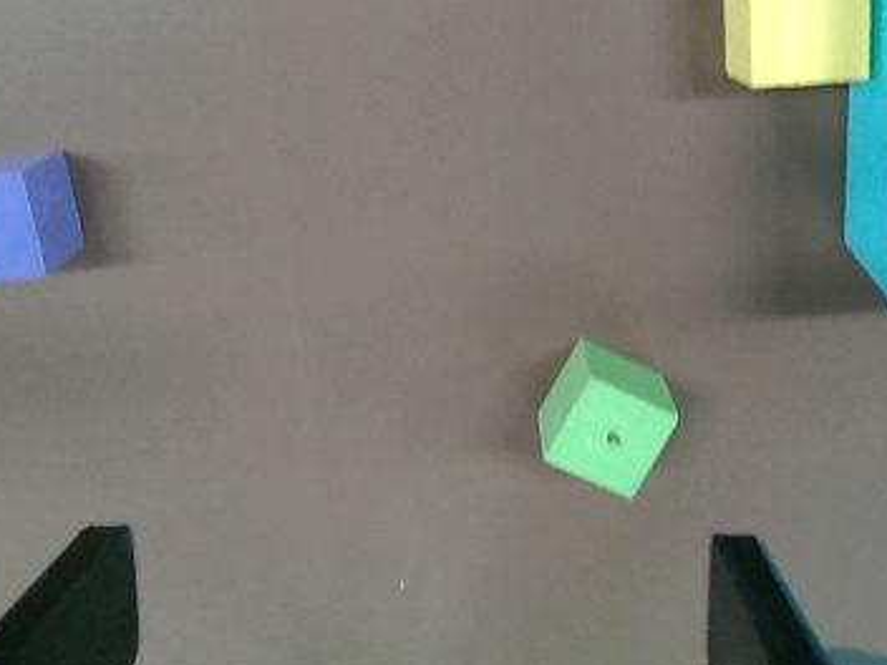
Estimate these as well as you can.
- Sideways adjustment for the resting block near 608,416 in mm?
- 81 mm to the right
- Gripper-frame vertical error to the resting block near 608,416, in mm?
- 114 mm down
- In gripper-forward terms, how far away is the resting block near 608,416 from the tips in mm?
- 398 mm
